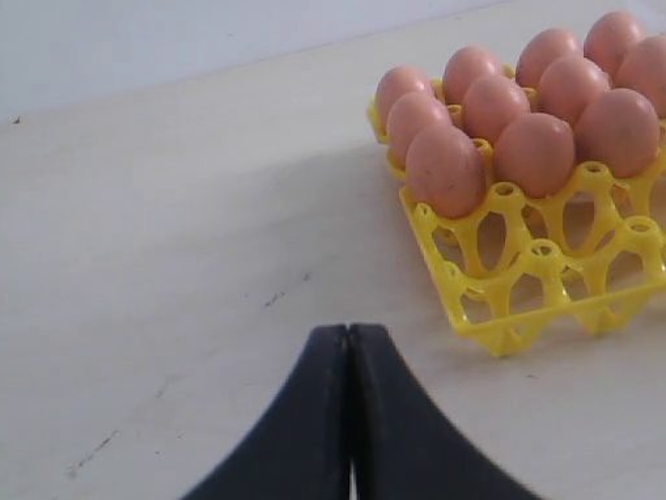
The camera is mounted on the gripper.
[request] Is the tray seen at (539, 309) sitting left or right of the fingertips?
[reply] Right.
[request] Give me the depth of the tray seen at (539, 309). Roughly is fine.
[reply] 295 mm.
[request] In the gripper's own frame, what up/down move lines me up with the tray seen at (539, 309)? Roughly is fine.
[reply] Down: 78 mm.
